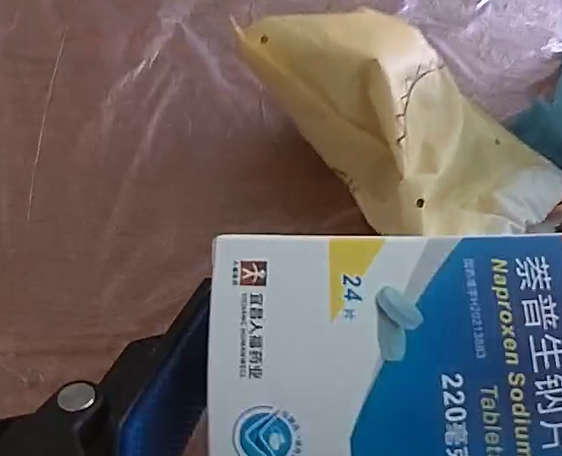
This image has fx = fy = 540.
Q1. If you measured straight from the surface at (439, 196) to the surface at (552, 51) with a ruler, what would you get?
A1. around 18.2 centimeters

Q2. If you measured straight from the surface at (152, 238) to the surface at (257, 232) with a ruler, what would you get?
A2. around 4.0 centimeters

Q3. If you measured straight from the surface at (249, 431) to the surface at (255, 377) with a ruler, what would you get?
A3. around 0.8 centimeters

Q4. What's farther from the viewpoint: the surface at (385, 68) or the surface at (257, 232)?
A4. the surface at (257, 232)

